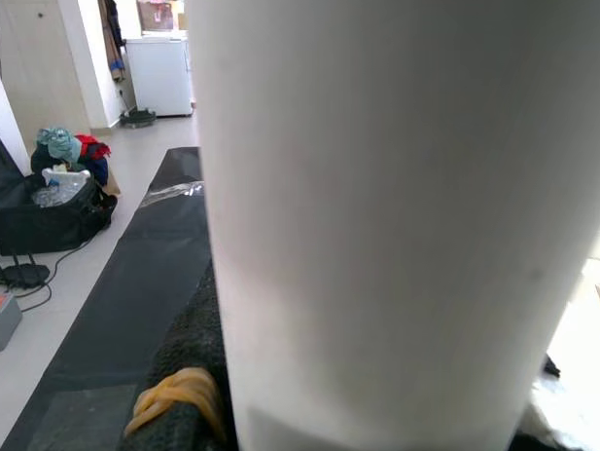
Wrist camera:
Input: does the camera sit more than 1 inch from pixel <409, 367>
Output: yes
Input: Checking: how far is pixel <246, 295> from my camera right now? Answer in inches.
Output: 2 inches
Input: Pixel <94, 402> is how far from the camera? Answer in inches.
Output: 12 inches
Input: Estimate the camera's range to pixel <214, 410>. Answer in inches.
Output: 3 inches
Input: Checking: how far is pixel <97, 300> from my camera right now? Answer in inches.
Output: 16 inches
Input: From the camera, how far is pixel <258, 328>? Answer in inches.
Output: 2 inches
